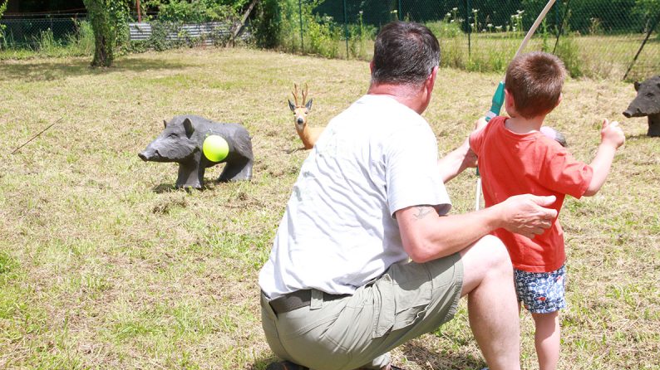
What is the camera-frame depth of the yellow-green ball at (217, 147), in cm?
578.1
